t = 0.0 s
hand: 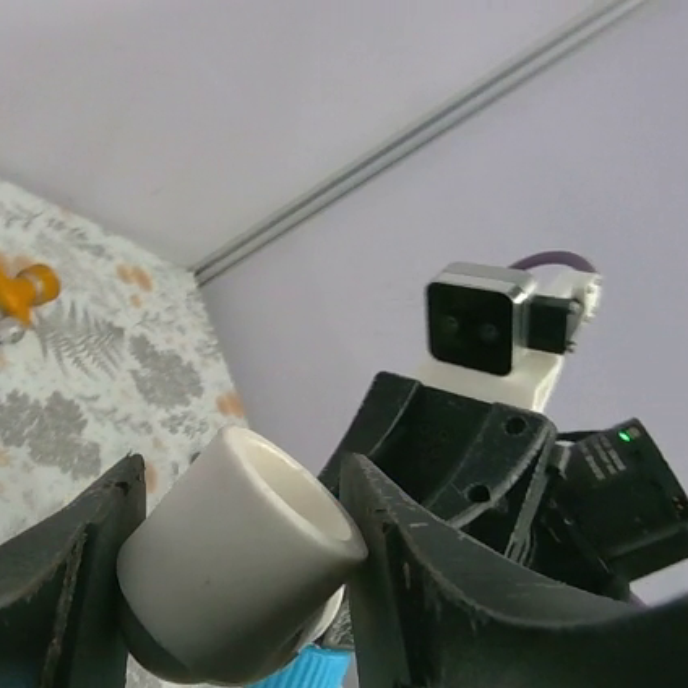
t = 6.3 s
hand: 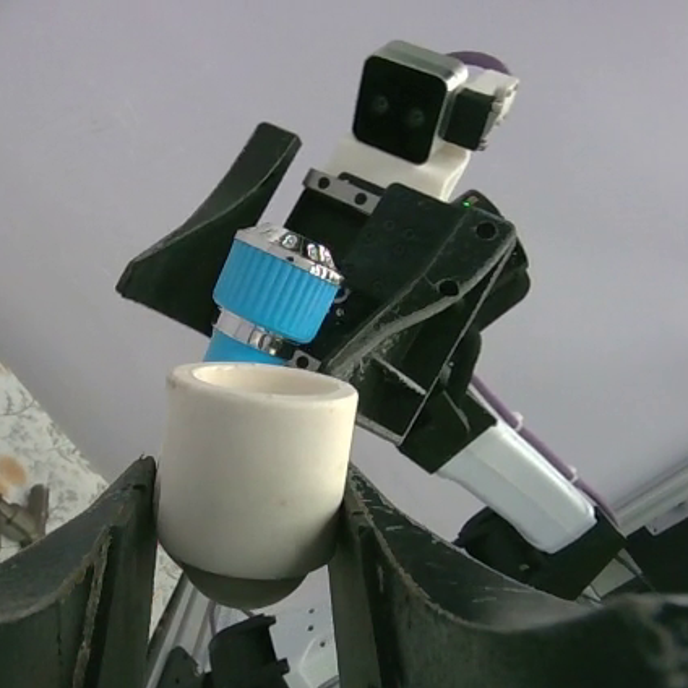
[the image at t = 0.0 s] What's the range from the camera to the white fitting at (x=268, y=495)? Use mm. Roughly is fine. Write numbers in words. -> One hundred one millimetres
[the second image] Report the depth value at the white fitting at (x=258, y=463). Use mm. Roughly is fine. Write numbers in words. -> One hundred one millimetres
